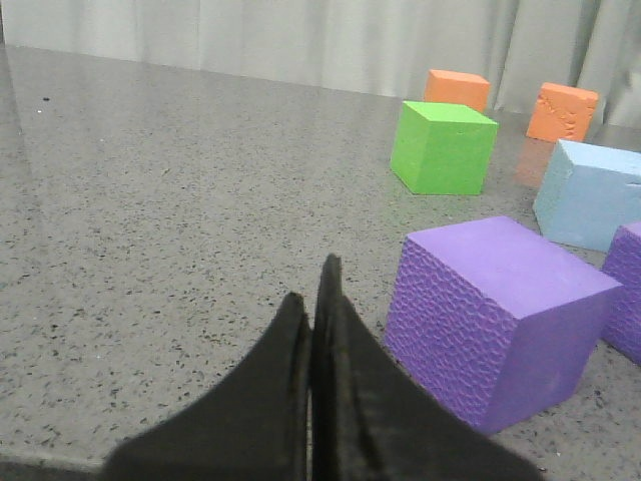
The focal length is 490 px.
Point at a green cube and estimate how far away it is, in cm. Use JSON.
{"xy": [444, 142], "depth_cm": 38.5}
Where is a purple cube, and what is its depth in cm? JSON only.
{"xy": [497, 318], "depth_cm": 16.8}
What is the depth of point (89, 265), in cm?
25.9
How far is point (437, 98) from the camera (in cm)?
57.7
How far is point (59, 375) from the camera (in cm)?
19.2
